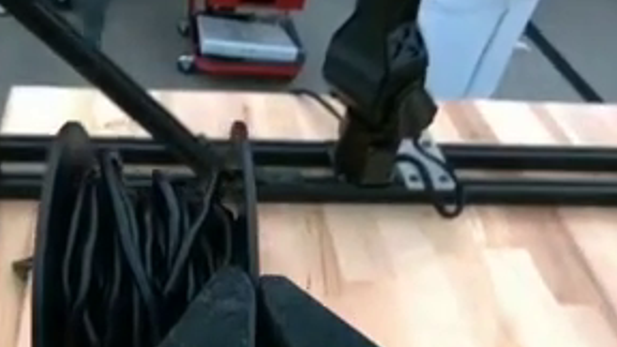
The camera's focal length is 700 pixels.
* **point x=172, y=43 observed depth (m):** 2.35
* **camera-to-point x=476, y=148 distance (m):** 0.75
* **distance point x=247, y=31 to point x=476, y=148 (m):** 1.63
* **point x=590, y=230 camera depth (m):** 0.71
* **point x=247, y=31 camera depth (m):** 2.28
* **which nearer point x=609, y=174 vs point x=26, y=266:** point x=26, y=266
